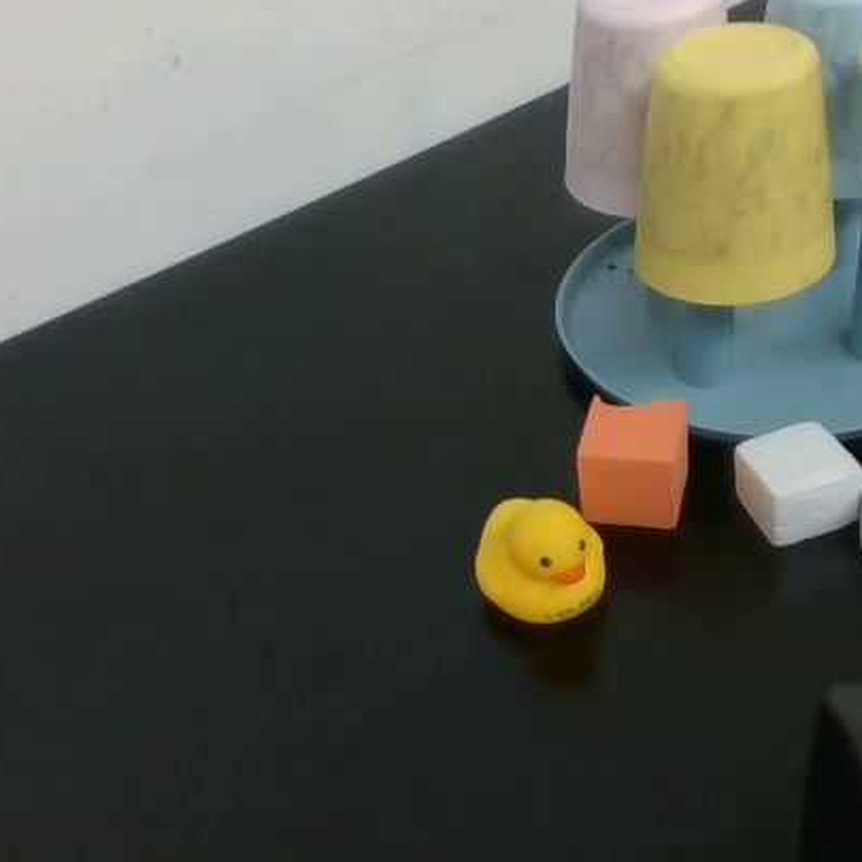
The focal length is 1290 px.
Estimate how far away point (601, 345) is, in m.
0.57
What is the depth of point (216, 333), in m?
0.63
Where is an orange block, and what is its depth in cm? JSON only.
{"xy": [633, 448], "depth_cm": 47.2}
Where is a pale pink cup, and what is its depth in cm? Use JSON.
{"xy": [641, 5], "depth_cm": 47.3}
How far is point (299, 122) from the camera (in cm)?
69.8
